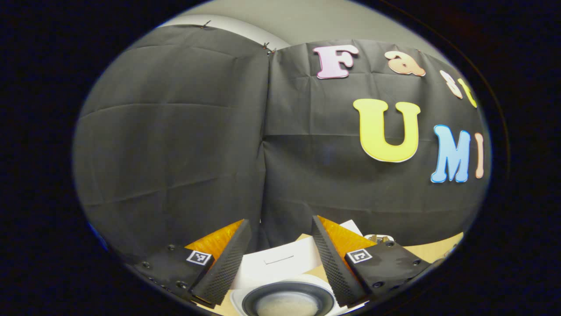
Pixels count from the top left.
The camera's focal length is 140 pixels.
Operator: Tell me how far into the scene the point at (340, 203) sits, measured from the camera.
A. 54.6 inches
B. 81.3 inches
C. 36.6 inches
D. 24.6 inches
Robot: D
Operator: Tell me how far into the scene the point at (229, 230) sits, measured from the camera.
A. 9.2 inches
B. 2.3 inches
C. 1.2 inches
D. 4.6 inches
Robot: D
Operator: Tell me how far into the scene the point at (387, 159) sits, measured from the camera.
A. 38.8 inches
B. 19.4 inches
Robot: B
